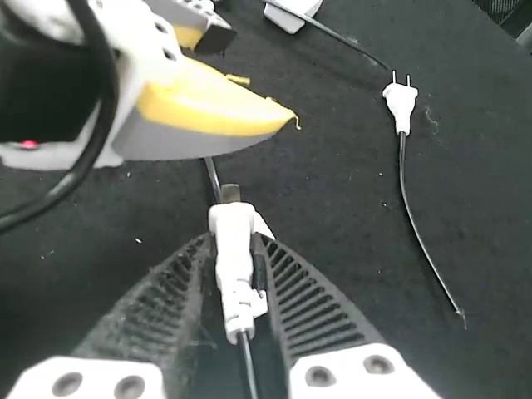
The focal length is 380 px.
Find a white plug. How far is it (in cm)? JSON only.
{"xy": [400, 96], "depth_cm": 28.5}
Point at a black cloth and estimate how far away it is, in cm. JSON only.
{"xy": [320, 182], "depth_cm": 24.4}
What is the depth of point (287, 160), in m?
0.25
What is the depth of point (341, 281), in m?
0.22
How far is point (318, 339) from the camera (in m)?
0.09
